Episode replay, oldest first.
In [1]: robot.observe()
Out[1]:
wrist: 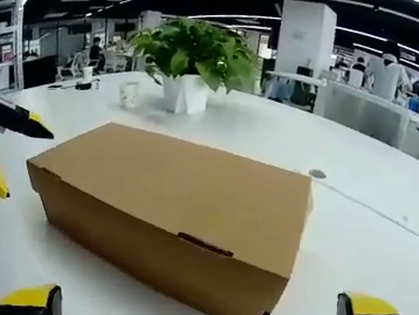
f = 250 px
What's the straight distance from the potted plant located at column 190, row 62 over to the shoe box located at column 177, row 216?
0.569 metres
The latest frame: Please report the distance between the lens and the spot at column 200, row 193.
0.211 metres
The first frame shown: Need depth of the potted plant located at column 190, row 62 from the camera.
0.657 metres
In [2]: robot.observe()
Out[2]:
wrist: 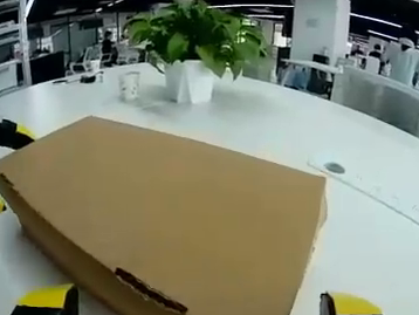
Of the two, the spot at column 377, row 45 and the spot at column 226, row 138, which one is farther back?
the spot at column 377, row 45
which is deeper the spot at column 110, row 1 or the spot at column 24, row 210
the spot at column 110, row 1
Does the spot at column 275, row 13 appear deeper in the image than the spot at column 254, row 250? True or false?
true
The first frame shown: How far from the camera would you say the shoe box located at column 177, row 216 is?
0.181 metres
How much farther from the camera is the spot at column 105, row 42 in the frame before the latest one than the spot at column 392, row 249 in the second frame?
5.538 metres
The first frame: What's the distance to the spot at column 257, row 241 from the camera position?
0.163 metres
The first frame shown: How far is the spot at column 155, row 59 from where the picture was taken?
0.687 metres
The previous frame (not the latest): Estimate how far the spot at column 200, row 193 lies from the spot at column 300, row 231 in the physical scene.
0.089 metres
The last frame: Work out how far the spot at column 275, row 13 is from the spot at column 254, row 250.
6.762 metres
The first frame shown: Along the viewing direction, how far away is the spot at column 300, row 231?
0.178 metres
